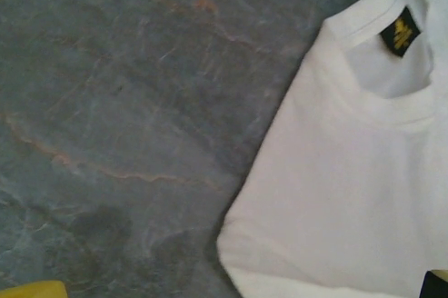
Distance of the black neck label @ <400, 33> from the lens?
318 mm
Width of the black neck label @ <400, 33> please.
26 mm
